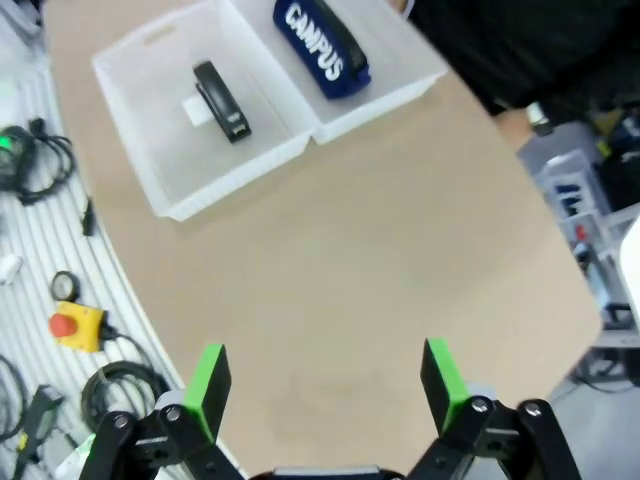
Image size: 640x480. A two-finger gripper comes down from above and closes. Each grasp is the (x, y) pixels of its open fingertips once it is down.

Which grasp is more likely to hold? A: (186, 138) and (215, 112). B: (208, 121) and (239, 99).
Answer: B

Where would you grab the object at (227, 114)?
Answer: [[204, 114], [238, 97]]

